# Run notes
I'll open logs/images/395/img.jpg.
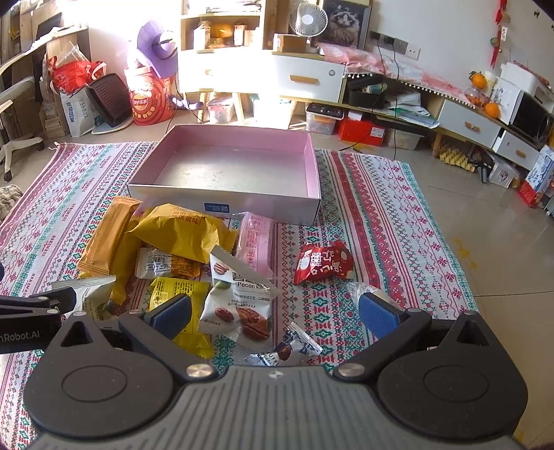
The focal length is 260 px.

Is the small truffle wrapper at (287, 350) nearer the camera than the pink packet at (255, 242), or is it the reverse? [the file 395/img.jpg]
the small truffle wrapper
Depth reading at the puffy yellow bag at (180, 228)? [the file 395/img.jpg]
24.4 centimetres
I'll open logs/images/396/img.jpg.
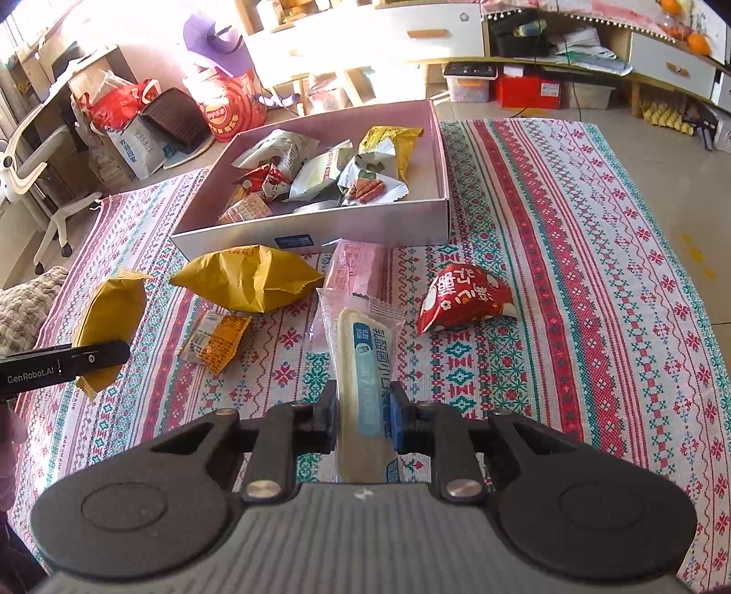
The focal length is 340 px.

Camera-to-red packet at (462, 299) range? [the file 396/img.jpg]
19.6 centimetres
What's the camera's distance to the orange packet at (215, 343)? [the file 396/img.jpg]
23.5 centimetres
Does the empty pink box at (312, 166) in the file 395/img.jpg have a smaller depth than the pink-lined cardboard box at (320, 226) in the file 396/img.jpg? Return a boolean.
false
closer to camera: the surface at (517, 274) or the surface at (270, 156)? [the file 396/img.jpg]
the surface at (517, 274)
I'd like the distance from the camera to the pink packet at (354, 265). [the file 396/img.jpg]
23.3 centimetres
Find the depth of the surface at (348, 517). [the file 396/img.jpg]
4.9 centimetres
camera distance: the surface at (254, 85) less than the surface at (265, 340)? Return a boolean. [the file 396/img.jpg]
false
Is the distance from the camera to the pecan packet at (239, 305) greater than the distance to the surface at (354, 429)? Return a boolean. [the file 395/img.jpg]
true
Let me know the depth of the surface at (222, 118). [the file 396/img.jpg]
113.0 centimetres
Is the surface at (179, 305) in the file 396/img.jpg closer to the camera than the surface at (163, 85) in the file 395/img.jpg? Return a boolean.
true
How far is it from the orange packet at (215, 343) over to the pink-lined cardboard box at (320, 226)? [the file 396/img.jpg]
11.8 centimetres
